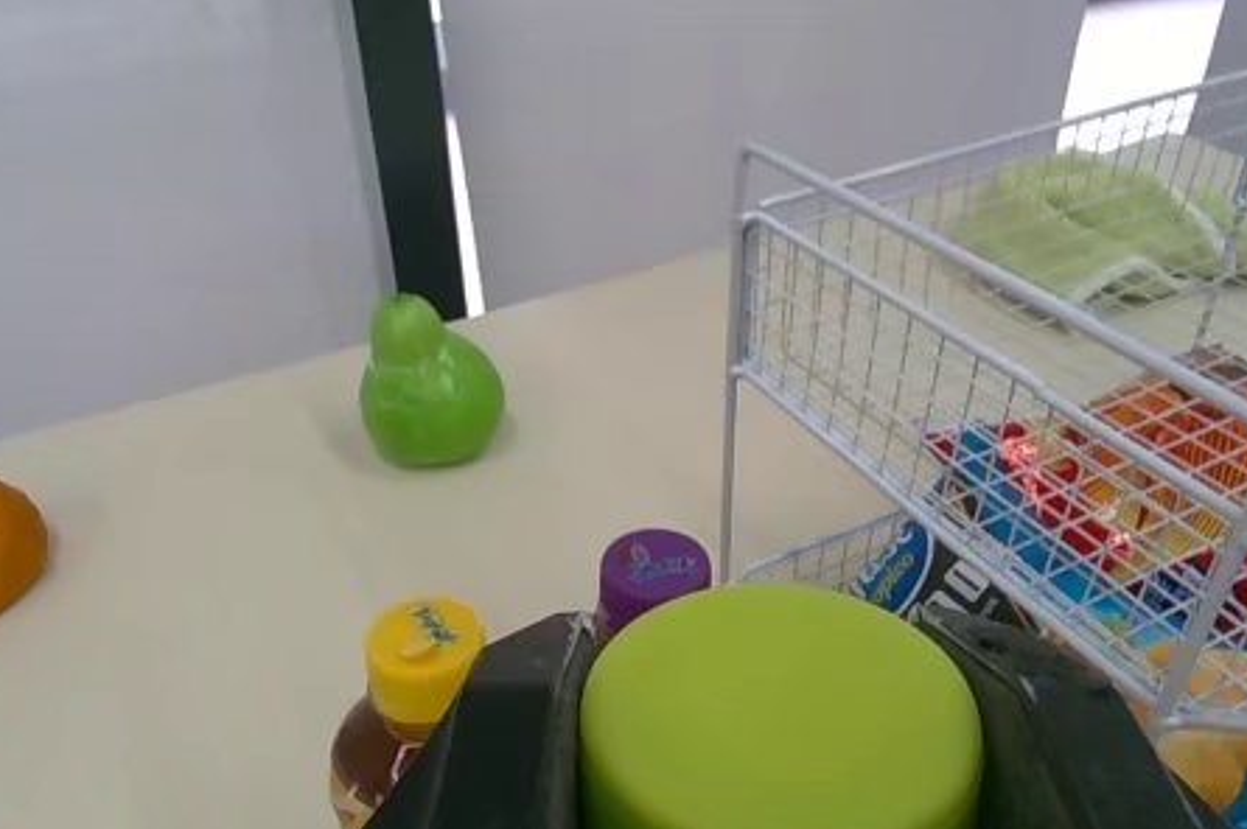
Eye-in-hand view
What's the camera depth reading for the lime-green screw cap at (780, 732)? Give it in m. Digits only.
0.080
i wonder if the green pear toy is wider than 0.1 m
No
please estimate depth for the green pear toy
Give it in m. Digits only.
0.557
